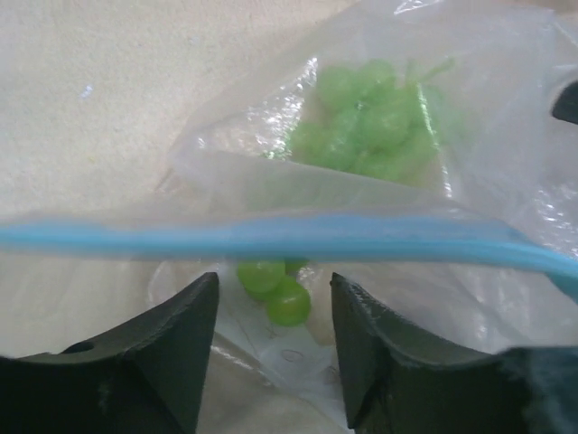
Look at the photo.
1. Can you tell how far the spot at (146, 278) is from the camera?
14.5 cm
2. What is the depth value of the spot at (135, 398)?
6.9 cm
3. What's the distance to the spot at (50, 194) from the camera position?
13.7 cm
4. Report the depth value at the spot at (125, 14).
15.8 cm
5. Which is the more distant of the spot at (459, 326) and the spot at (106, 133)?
The spot at (459, 326)
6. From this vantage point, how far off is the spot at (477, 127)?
22.3 cm
